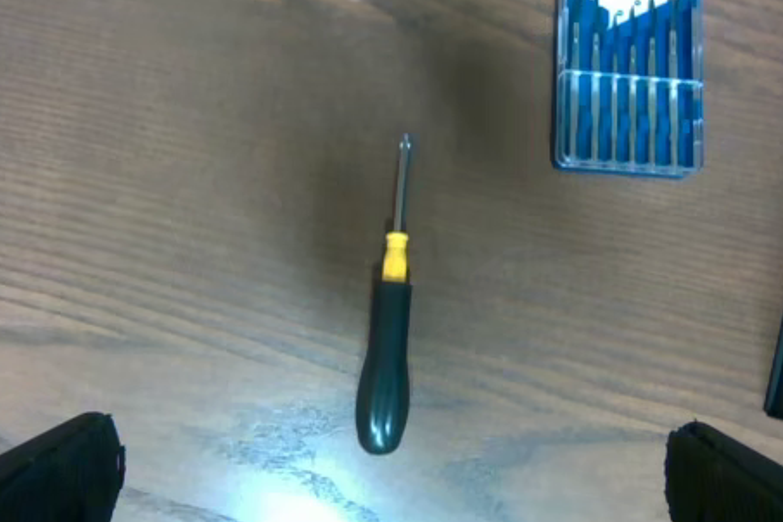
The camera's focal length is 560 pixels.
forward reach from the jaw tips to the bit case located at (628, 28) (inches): 9
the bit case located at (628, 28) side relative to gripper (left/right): right
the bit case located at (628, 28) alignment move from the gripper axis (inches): right: 5, then up: 2
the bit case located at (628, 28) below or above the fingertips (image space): above
